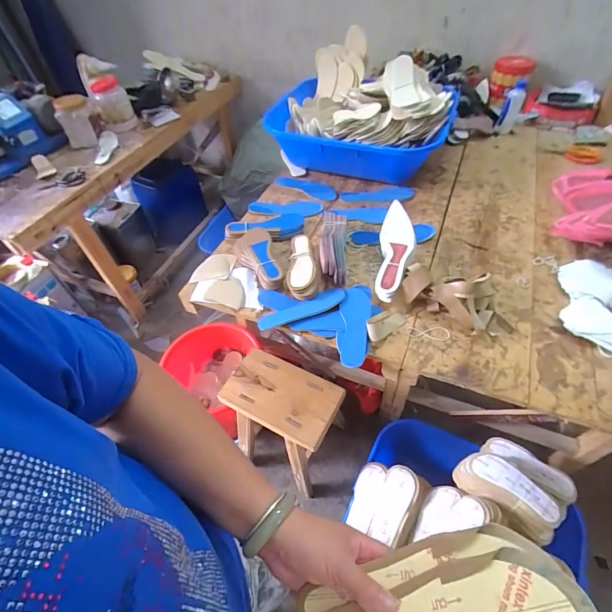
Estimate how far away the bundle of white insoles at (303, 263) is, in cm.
94.4
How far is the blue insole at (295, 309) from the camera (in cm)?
86.1
